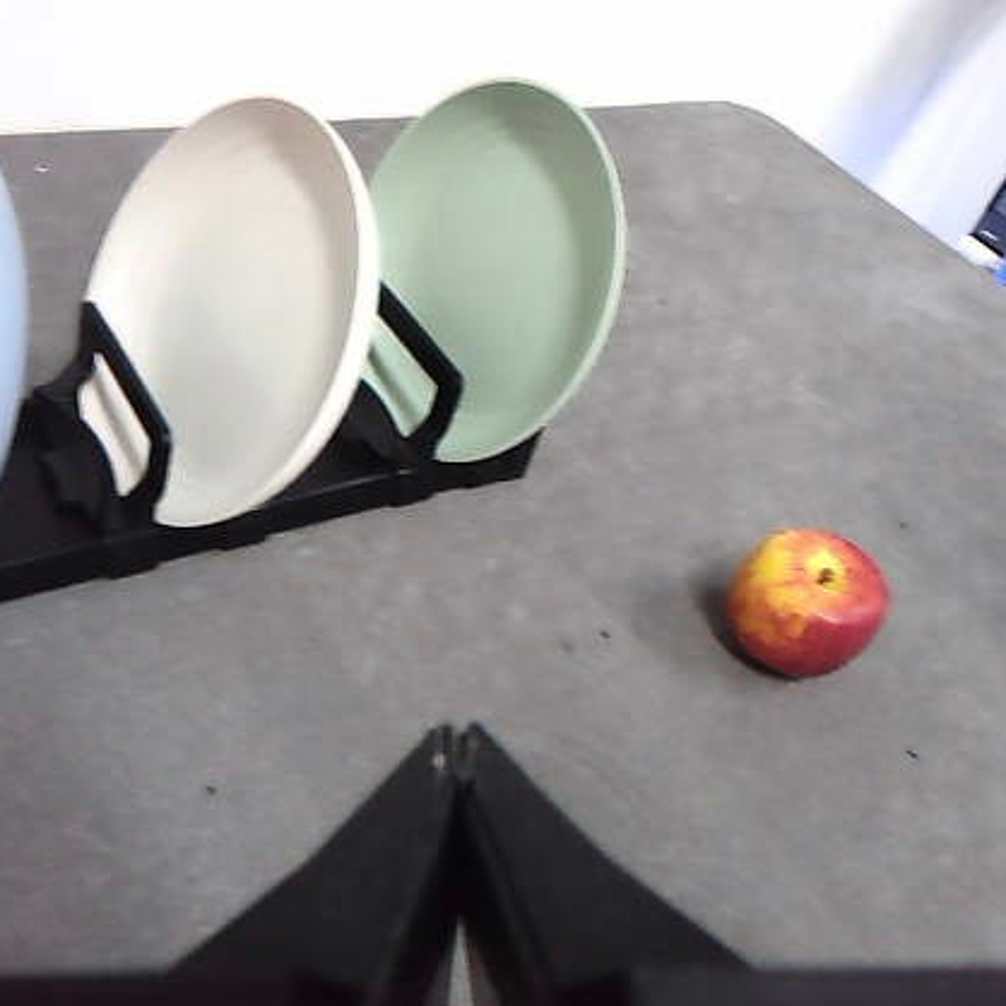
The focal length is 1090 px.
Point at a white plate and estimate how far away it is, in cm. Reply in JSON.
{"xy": [234, 306], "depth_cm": 53.9}
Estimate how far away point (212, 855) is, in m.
0.428
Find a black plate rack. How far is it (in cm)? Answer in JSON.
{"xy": [32, 528], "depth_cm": 51.4}
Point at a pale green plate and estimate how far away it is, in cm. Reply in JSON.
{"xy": [492, 261], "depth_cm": 59.7}
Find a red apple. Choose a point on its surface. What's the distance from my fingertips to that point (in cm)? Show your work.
Where the fingertips would meet: pixel (455, 761), depth ≈ 13.3 cm
Red apple: pixel (812, 602), depth ≈ 52.6 cm
Forward = object depth - fingertip depth = 52.6 - 13.3 = 39.3 cm
Right of the fingertips ≈ 17.1 cm
Down from the fingertips ≈ 0.3 cm
Distance = √(forward² + right² + down²) = √(39.3² + 17.1² + 0.3²) = 42.9 cm
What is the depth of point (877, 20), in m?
1.176
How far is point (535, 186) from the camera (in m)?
0.575
